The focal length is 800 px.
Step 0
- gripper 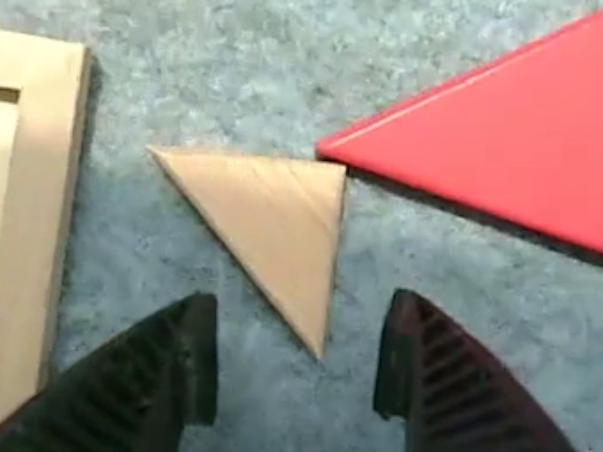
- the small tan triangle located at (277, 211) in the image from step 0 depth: 13.8 cm
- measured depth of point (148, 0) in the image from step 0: 14.2 cm
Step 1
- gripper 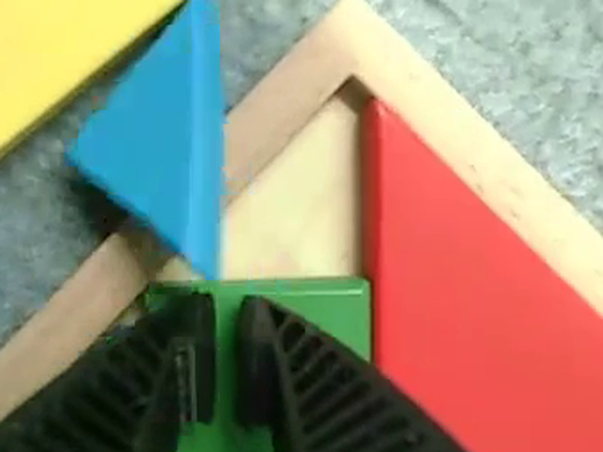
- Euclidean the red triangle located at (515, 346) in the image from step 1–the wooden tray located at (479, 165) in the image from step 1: 2.9 cm
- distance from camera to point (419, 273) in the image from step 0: 15.1 cm
